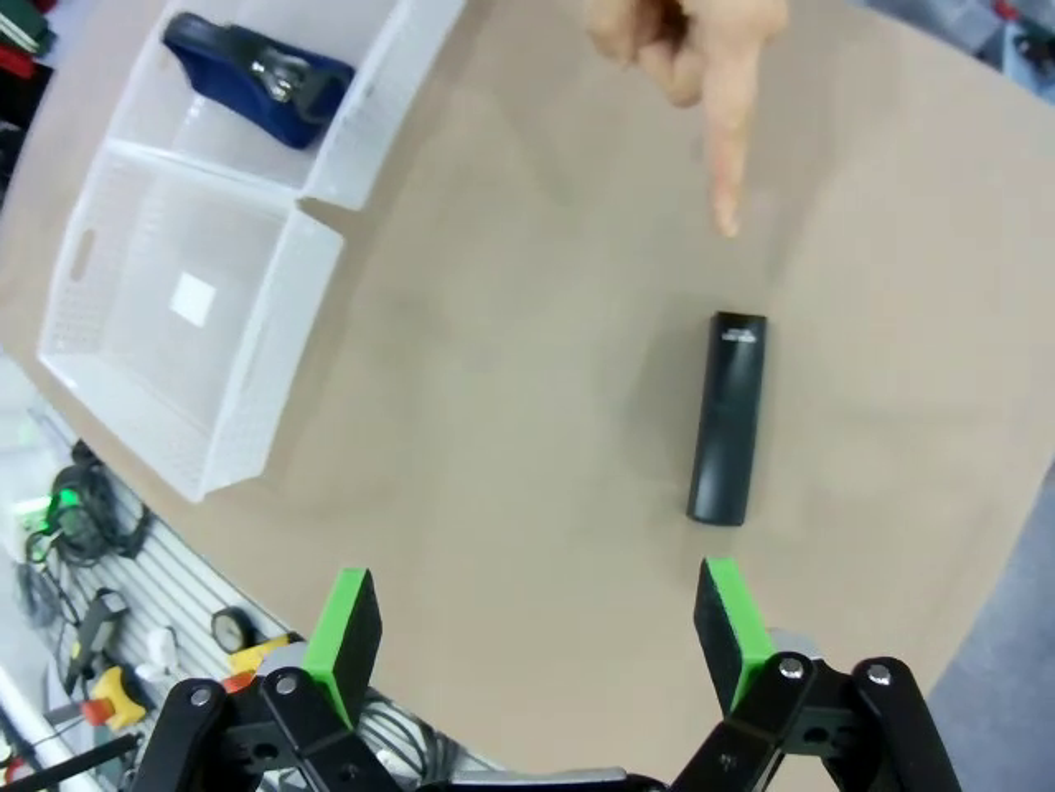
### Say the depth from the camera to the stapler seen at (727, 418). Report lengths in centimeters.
29.8 cm

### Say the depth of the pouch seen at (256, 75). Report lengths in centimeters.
33.0 cm

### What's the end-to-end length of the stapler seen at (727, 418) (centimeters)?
11.2 cm

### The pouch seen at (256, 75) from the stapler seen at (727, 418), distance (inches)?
14.5 in

